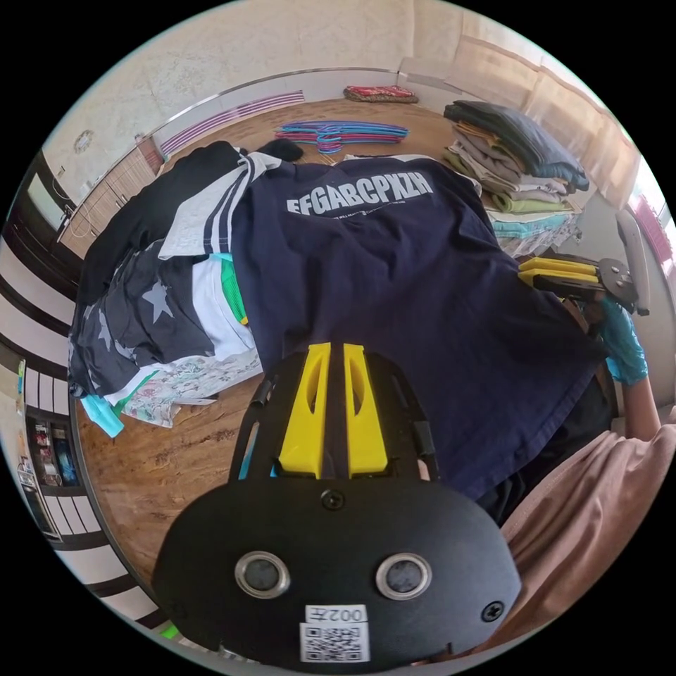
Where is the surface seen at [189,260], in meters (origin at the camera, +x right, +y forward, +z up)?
(-0.222, 0.227, 0.120)

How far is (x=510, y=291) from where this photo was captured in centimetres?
22.0

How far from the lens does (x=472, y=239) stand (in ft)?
0.93

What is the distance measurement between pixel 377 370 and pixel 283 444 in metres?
0.06

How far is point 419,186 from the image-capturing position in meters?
0.32

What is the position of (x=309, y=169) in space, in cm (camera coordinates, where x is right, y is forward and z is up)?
(-7.0, 33.8, 38.4)

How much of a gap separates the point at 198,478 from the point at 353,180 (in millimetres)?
1264

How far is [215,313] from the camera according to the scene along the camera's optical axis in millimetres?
240

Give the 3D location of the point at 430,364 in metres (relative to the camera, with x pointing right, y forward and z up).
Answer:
(0.099, 0.206, -0.024)

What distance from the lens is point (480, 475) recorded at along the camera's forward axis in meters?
0.12

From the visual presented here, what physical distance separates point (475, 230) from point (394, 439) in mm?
412

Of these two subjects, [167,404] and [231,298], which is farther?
[167,404]

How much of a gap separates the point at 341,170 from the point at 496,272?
0.37 m

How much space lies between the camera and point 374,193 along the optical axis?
0.32 meters

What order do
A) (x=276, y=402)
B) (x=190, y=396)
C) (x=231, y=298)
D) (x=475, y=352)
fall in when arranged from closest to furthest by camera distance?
(x=276, y=402) < (x=475, y=352) < (x=231, y=298) < (x=190, y=396)

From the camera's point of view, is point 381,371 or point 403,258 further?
point 403,258

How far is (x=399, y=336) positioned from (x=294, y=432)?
186mm

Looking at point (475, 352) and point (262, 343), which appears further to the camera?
point (262, 343)

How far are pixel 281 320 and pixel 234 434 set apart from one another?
0.78 meters

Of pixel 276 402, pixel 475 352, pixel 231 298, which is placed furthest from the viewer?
pixel 231 298

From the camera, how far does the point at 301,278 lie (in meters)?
0.23

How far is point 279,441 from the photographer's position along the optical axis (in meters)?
0.07

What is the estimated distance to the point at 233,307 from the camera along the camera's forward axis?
24.6 cm
